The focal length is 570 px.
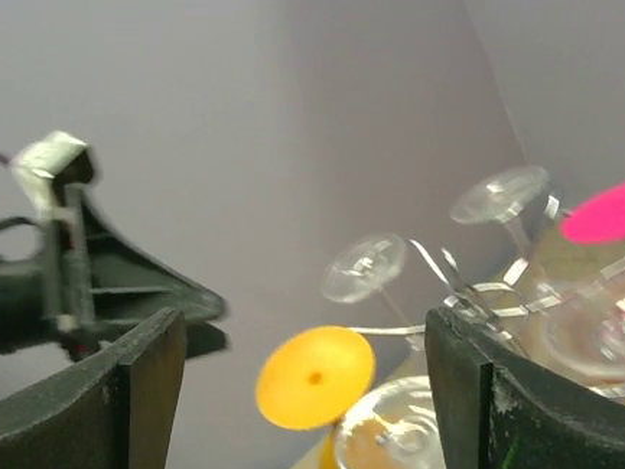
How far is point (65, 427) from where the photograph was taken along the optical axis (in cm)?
7.6

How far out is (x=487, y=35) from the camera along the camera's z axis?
0.877 meters

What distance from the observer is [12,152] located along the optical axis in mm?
651

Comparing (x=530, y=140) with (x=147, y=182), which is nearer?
(x=147, y=182)

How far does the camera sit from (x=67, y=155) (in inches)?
14.94

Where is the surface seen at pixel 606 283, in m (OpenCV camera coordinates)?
(0.134, 0.022, 0.257)

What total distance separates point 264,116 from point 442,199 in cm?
32.1

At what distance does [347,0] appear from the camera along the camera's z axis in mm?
794

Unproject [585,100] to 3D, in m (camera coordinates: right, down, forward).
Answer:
(0.386, -0.190, 0.809)

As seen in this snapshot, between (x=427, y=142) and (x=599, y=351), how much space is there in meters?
0.686

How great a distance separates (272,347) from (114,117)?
37.3cm

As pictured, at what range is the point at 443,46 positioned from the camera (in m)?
0.869

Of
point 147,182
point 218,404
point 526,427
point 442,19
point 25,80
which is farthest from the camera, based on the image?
point 442,19

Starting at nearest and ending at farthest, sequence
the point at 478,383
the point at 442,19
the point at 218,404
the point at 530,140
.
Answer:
the point at 478,383 < the point at 218,404 < the point at 442,19 < the point at 530,140

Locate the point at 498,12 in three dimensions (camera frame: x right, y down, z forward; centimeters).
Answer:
(27.0, -32.2, 83.4)

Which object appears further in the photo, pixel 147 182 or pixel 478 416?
pixel 147 182

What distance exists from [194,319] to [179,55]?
47.5 centimetres

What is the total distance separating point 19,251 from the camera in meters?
0.674

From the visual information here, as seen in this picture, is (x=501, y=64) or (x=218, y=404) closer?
(x=218, y=404)

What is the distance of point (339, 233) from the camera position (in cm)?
83.6

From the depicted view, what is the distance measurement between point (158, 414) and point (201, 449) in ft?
2.373

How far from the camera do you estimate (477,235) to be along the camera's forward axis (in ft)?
3.096

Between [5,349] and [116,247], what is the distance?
0.093 meters
